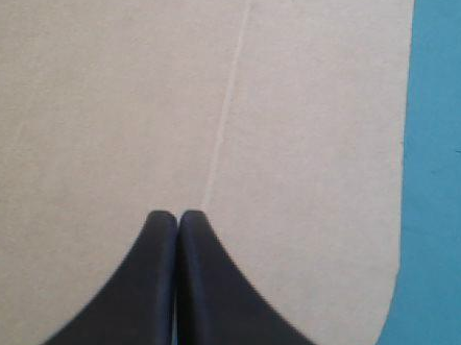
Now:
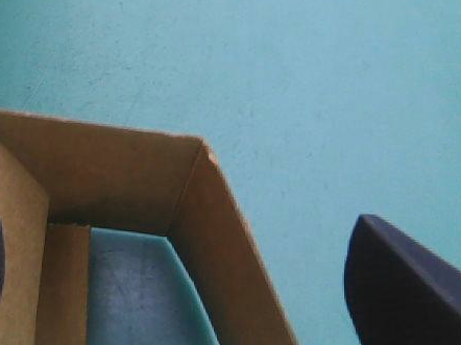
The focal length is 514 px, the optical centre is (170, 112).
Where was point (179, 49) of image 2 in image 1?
out of view
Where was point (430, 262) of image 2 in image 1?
on the gripper
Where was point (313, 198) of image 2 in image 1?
out of view
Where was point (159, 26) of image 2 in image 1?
out of view
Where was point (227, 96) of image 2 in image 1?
out of view
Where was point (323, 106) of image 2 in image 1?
out of view
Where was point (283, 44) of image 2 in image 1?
out of view
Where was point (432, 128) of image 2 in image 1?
out of view
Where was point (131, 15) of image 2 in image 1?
out of view
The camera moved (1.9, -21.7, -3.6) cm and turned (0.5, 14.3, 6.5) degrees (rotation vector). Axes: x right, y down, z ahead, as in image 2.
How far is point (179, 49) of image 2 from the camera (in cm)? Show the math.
Same point in image 1: out of view, so can't triangulate
Depth ≈ 47.1 cm
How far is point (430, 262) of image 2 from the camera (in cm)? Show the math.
Same point in image 1: it moves with the camera, so can't triangulate
Depth ≈ 9.7 cm
